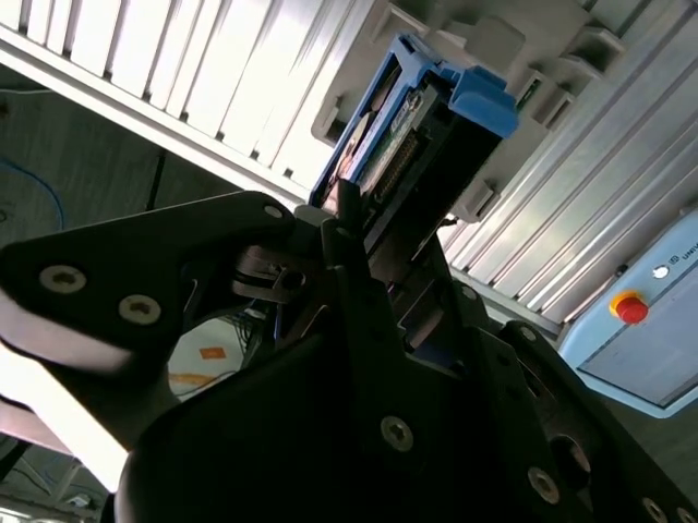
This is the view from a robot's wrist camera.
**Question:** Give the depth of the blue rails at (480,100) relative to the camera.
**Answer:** About 11.1 cm

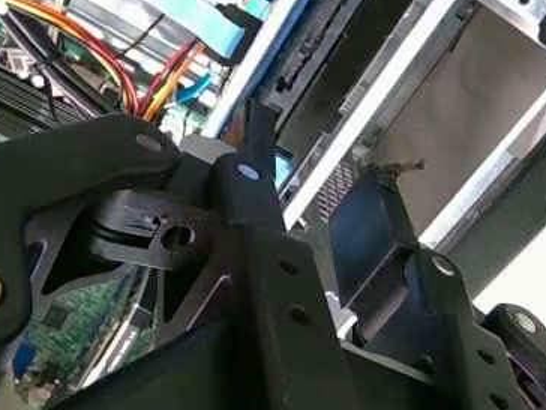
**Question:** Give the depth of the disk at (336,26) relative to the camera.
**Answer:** About 18.0 cm

